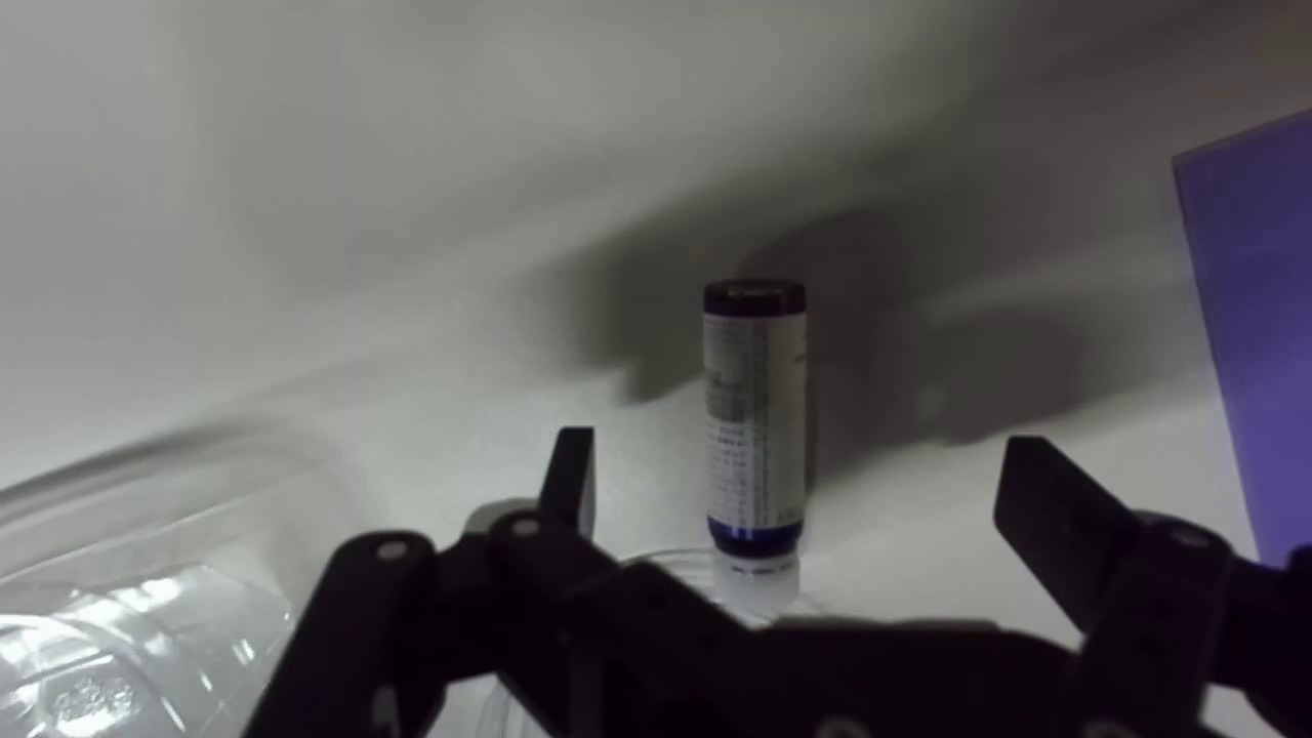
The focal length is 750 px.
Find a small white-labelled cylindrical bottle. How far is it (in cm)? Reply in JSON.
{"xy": [757, 420], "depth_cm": 17.8}
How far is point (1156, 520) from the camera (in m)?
0.12
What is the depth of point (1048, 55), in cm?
17.0
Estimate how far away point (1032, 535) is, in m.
0.15
